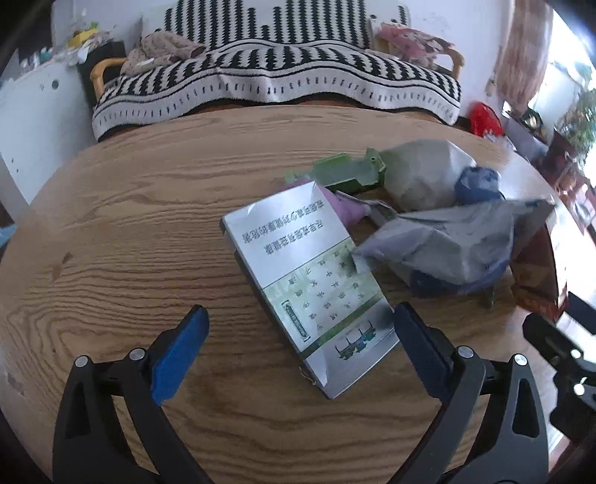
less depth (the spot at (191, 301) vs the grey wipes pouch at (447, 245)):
the grey wipes pouch at (447, 245)
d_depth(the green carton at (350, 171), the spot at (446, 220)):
0.065 metres
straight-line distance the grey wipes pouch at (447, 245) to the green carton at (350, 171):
0.097 metres
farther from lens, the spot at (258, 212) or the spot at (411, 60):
the spot at (411, 60)
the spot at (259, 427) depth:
0.091 metres
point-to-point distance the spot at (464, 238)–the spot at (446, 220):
0.014 metres
